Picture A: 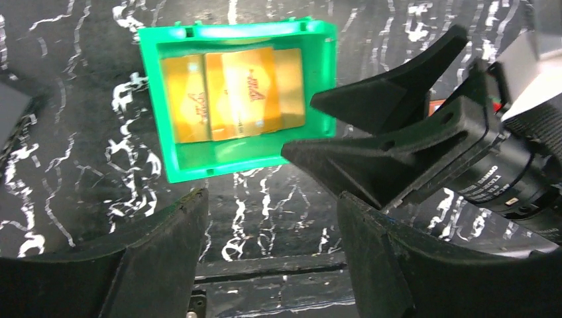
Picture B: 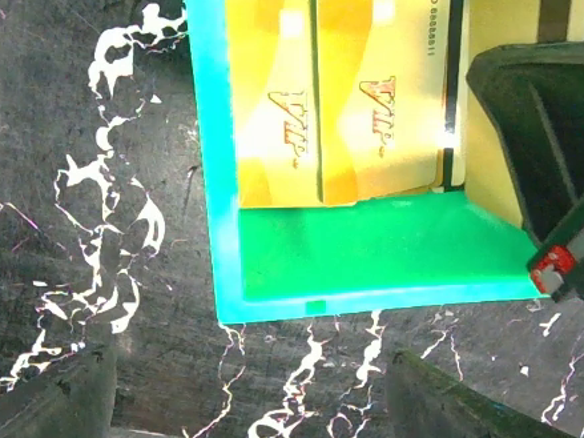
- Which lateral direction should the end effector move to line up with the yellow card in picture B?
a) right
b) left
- a) right
